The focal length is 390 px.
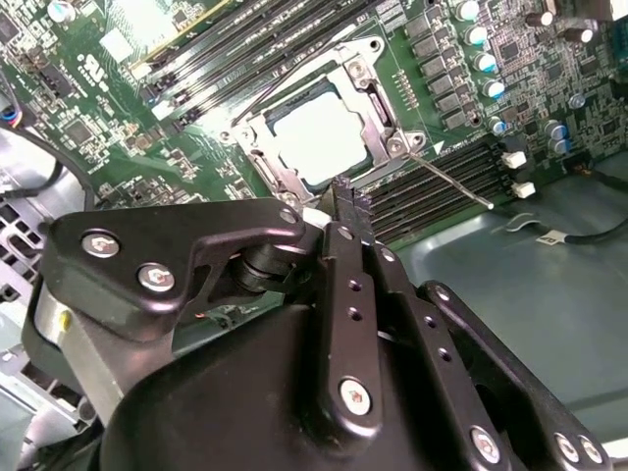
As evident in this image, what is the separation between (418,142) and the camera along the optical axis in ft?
0.724

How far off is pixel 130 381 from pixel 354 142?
0.176 meters

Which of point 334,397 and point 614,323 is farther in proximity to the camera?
point 614,323

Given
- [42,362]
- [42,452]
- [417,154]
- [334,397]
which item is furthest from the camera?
[42,452]

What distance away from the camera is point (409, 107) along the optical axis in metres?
0.210

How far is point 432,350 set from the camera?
0.082 metres

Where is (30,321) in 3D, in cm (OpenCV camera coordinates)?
(-5.7, 1.8, 7.8)

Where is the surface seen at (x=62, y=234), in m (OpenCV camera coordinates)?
(-0.045, 0.000, 0.069)

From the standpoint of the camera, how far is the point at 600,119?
0.209 m

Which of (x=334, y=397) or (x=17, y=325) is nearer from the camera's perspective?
(x=334, y=397)

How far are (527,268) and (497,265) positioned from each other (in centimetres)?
1.5

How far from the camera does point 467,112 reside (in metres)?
0.210

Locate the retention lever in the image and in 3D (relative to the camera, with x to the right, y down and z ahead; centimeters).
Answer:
[451, 181], at (8.1, -3.0, 22.4)

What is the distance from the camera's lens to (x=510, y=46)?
0.632ft

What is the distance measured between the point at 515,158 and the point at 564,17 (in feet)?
0.225

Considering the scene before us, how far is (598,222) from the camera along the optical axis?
0.628 feet

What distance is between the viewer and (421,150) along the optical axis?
0.730 feet
